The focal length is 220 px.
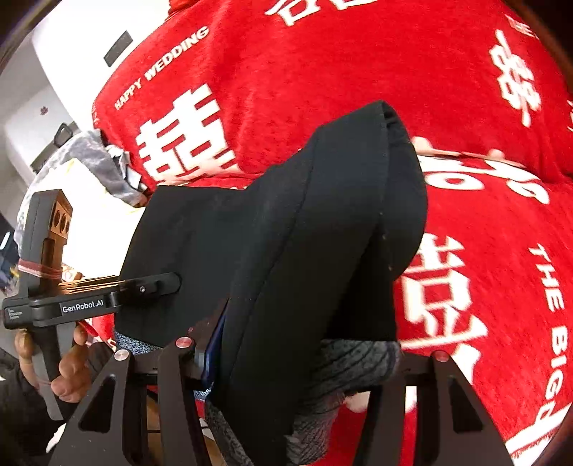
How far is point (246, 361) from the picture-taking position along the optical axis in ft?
0.219

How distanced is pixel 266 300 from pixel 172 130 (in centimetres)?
64.8

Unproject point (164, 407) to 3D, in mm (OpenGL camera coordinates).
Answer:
(-35, -49, -45)

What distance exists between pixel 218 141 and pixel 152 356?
549mm

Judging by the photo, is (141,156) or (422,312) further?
(141,156)

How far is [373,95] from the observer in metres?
0.309

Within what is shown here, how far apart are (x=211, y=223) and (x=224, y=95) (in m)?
0.435

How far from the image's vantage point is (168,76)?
0.420 m

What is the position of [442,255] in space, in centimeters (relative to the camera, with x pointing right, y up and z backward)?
(19.7, -1.4, -22.0)

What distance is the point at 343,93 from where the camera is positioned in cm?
32.8

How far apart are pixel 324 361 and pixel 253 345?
2.5 centimetres

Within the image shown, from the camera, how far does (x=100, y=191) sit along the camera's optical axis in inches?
21.36

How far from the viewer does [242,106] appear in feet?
1.443

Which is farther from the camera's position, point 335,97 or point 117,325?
point 335,97

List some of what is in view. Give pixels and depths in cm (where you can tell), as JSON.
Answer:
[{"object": "red cover", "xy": [484, 269]}, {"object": "pants", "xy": [287, 251]}, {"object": "waistband", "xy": [344, 373], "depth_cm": 6.4}]

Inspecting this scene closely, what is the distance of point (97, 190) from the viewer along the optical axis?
53.3cm

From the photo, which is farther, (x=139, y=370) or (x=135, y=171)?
(x=135, y=171)

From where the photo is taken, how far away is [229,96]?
43.7cm
